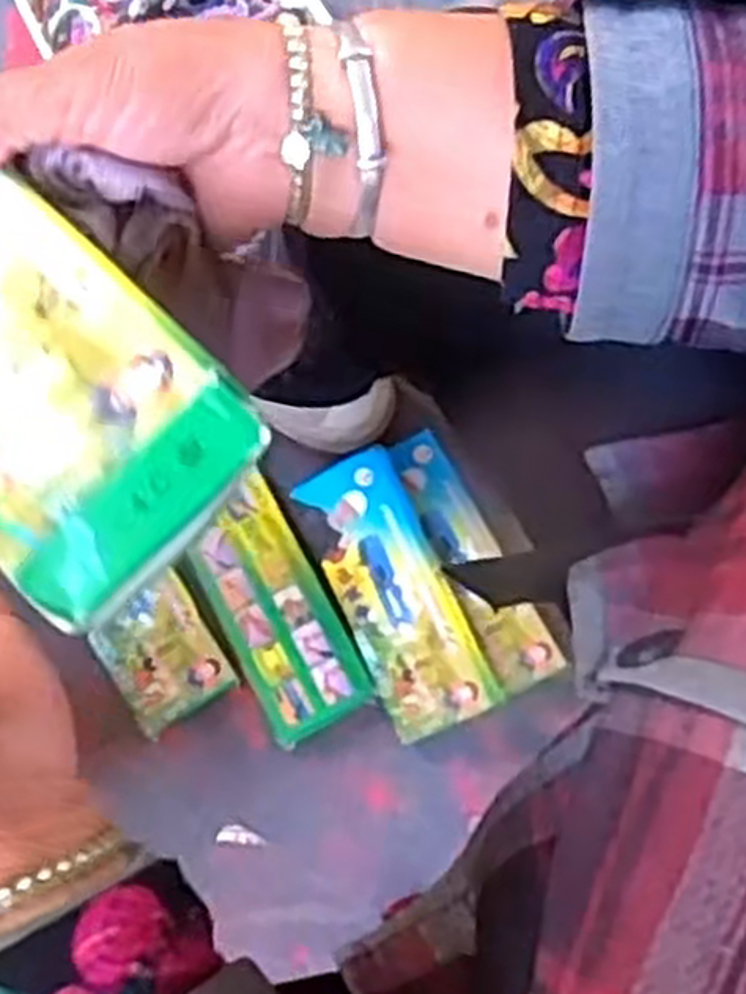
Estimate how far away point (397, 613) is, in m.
0.759
